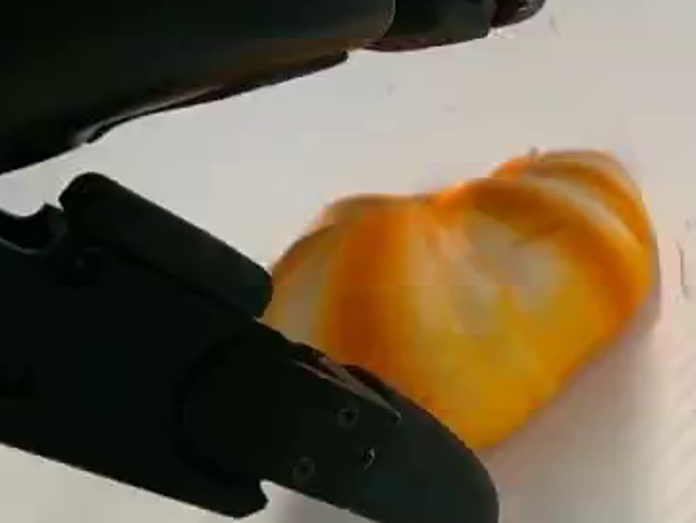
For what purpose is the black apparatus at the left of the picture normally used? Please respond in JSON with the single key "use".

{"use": "grasping and holding objects"}

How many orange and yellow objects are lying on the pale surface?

Just one

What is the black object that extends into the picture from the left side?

It is a robotic gripper.

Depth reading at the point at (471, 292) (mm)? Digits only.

155

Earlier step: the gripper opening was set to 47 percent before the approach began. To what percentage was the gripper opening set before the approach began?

47 percent

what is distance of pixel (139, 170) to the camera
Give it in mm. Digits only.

399

